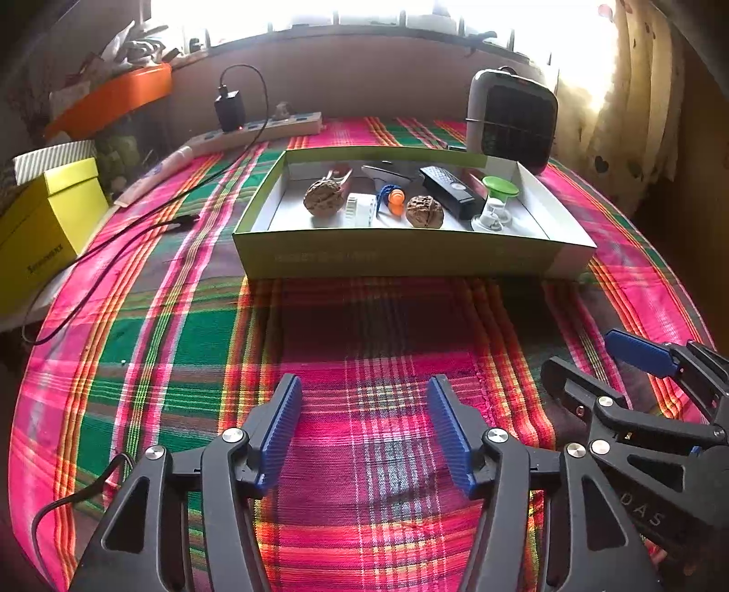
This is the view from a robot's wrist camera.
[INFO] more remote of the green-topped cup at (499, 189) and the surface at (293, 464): The green-topped cup at (499, 189).
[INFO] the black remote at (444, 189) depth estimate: 205 mm.
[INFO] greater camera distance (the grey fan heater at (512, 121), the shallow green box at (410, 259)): The grey fan heater.
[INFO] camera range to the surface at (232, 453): 66 mm.
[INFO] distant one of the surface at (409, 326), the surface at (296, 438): The surface at (409, 326).
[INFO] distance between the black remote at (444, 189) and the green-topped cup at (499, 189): 46 mm.
